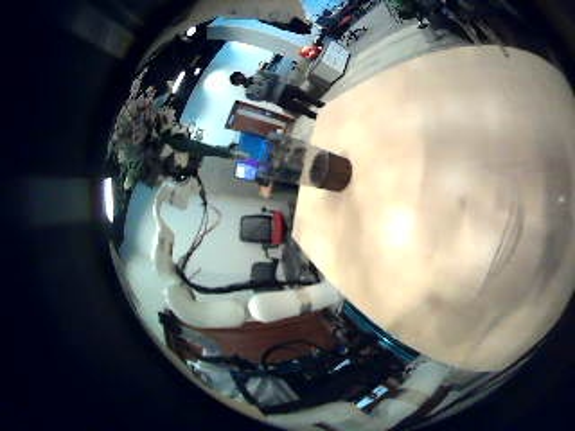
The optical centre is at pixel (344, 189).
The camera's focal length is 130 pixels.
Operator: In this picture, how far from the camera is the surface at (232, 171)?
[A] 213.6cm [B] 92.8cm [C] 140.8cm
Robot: A
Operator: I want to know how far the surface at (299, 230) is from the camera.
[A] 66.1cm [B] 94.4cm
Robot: A
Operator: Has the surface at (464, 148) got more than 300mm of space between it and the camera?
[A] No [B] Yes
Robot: A
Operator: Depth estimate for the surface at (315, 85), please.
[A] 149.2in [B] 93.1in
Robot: B
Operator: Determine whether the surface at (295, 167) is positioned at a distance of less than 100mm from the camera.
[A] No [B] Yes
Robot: A
